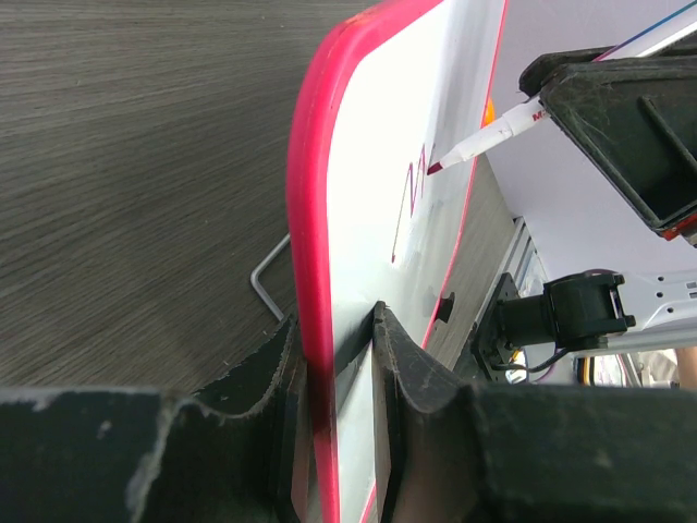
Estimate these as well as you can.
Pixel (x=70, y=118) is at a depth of 210 millimeters.
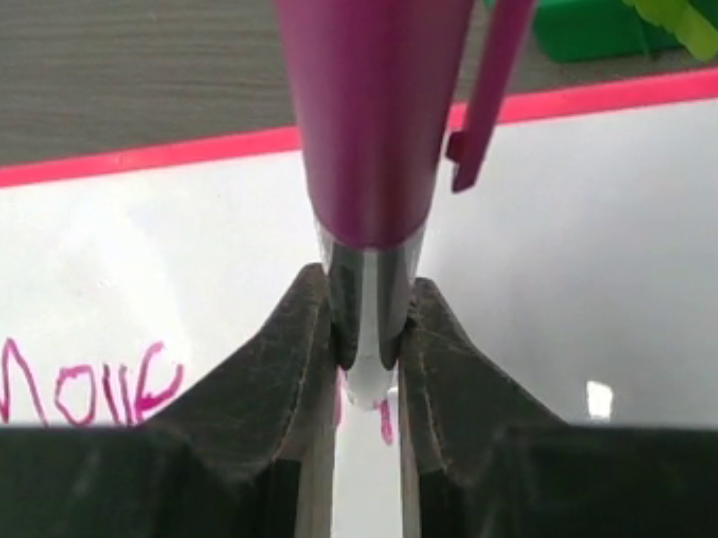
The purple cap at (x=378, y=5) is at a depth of 45 millimeters.
